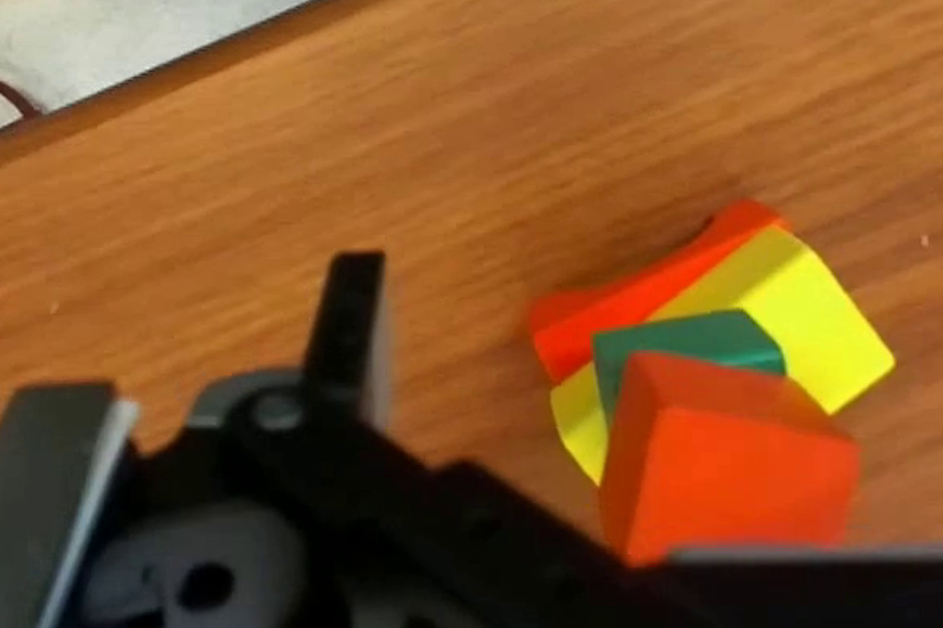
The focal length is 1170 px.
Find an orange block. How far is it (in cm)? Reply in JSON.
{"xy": [715, 243], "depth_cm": 25.3}
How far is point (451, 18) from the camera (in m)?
0.281
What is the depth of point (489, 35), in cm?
28.1
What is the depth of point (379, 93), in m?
0.282
